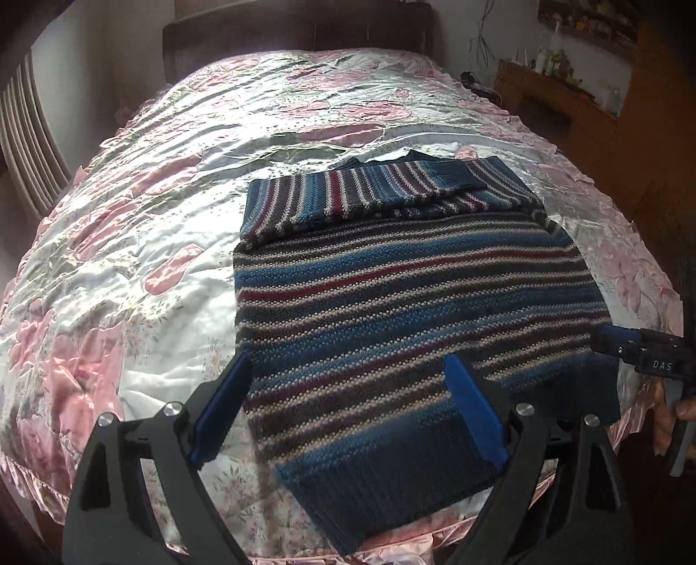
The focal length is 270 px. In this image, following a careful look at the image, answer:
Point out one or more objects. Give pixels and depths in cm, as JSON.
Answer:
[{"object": "floral bedspread", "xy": [130, 243], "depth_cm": 34.0}, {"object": "striped sweater", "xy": [413, 296], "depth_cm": 28.1}]

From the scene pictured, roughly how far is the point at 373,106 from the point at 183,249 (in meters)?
0.688

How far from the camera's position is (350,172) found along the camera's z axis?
1.434 ft

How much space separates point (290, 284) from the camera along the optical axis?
29.8 cm

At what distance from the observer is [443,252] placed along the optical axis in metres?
0.322

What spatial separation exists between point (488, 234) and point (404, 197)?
0.131 meters

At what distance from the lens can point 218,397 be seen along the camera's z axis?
0.259ft

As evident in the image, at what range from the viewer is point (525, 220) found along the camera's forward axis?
0.356 meters

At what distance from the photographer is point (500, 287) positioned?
11.10 inches

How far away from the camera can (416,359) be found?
239 mm

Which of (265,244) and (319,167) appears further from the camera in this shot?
(319,167)

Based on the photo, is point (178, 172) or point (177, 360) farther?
point (178, 172)

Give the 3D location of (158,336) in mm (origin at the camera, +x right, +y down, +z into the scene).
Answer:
(-212, 56, 239)

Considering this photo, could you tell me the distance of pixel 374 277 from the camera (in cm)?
29.9

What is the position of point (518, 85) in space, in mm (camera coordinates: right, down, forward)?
(1296, -1540, 1303)

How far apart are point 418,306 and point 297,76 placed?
1175mm

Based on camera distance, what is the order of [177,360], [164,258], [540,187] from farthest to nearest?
1. [540,187]
2. [164,258]
3. [177,360]

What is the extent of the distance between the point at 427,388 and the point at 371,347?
6.6 centimetres
